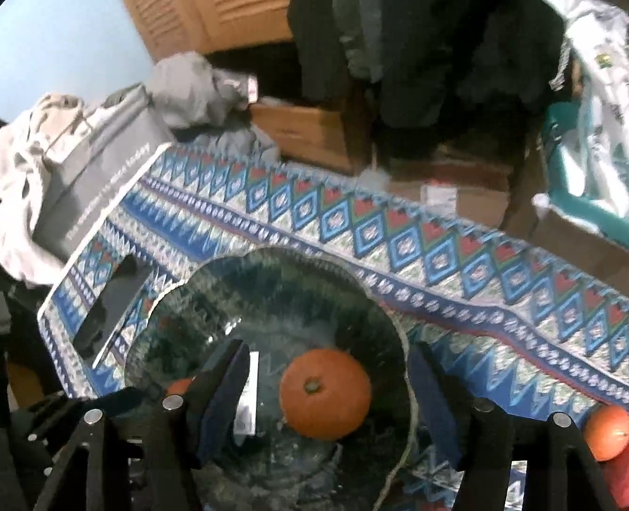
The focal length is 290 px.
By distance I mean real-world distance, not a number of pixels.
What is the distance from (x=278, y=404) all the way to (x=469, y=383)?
14.8 cm

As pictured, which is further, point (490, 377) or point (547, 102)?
point (547, 102)

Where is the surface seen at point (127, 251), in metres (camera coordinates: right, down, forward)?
(-0.272, -0.009, 0.362)

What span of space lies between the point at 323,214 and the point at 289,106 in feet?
1.956

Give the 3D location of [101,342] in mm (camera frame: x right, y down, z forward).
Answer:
(-268, 102, 280)

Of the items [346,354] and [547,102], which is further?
[547,102]

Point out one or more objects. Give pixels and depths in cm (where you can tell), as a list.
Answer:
- glass bowl (264, 269)
- patterned tablecloth (481, 269): 21.9 cm

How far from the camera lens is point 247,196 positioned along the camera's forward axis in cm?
33.9

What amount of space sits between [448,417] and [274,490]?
7.53 inches

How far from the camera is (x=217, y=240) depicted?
328mm

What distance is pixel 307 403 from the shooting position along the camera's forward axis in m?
0.162

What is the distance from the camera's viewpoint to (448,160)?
0.627 m

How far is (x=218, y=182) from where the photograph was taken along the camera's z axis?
36.4 cm

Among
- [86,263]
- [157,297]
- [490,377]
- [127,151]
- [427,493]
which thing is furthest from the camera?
[127,151]

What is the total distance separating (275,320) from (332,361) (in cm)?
9.1

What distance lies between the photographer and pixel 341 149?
747 mm

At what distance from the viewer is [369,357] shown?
0.191 meters

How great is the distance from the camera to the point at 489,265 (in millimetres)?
215
